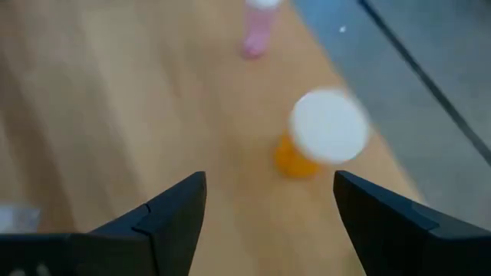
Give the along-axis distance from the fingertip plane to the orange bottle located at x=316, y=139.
~3.2 centimetres.
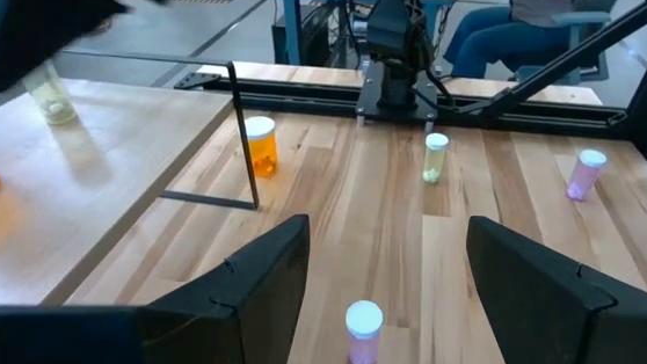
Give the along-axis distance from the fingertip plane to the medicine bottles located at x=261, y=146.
~34.4 centimetres.
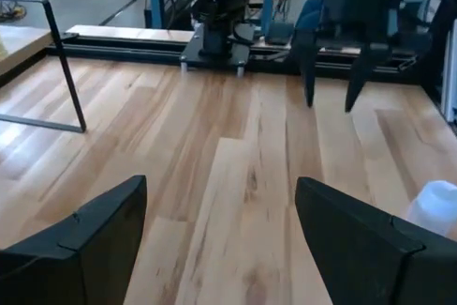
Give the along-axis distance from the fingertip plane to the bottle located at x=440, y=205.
~12.5 centimetres.
